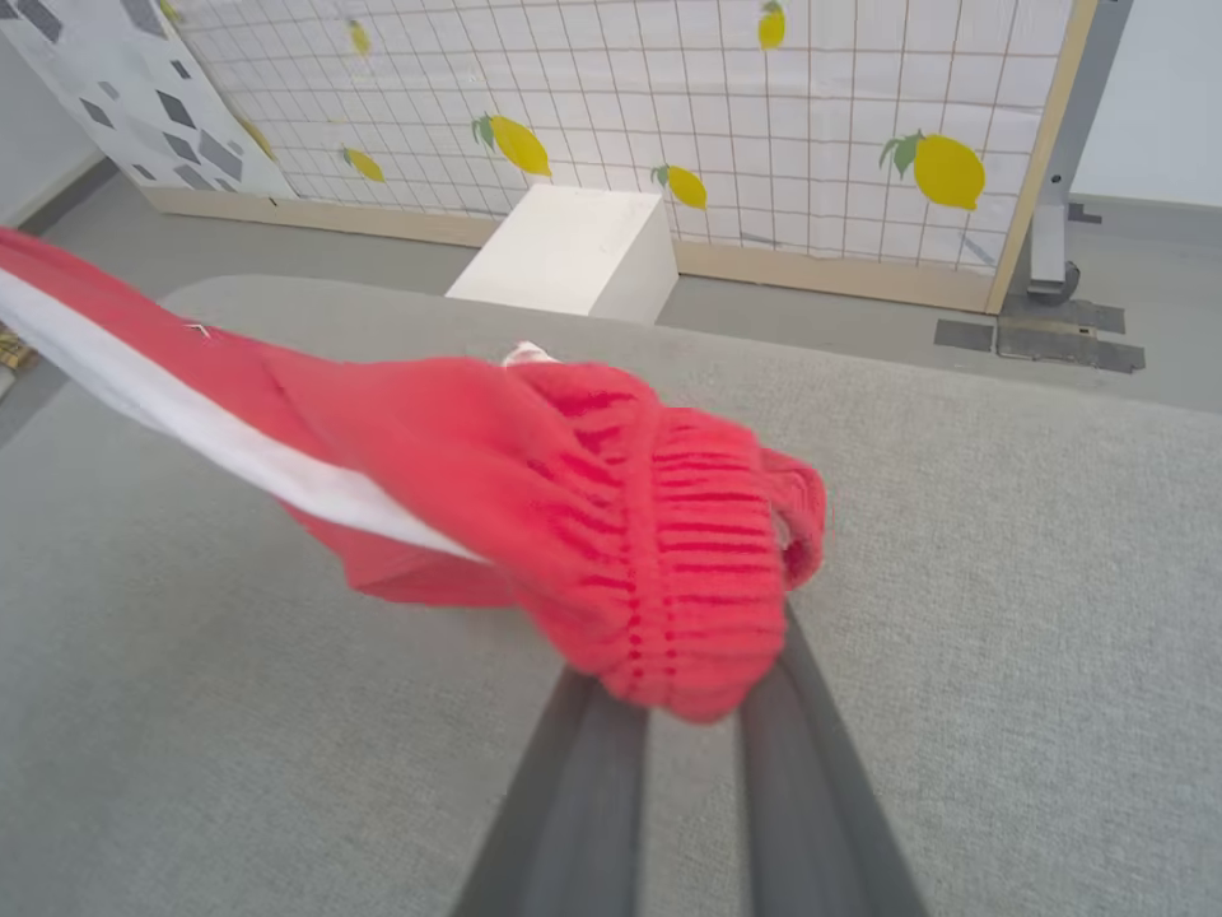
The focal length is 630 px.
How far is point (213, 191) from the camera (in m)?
1.292
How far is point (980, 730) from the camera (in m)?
0.247
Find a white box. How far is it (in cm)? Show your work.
Pixel: (575, 259)
Edges: (492, 238), (675, 263)
Size in pixels = √((675 − 492)² + (263 − 238)²) = 185 px
Actual size ≈ 26.2 cm
Distance = focal length × actual size / size in pixels = 630 × 26.2 / 185 = 89.2 cm
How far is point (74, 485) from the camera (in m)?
0.427
